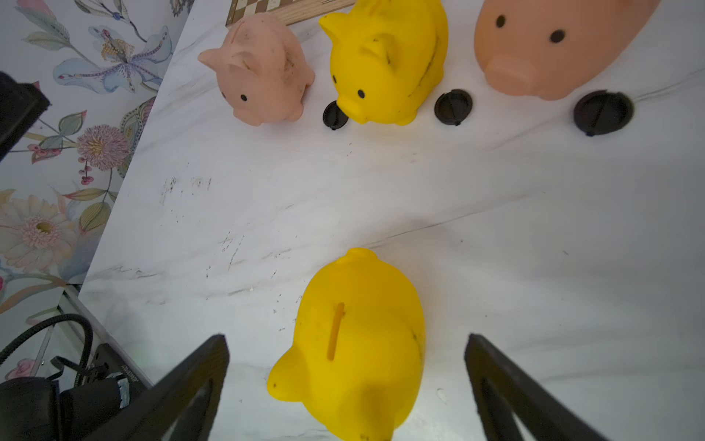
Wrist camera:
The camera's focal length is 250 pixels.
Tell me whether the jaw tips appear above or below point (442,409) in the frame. above
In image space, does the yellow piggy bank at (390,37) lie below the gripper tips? no
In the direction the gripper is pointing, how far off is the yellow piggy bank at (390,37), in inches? 6.3
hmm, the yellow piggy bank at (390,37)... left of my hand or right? right
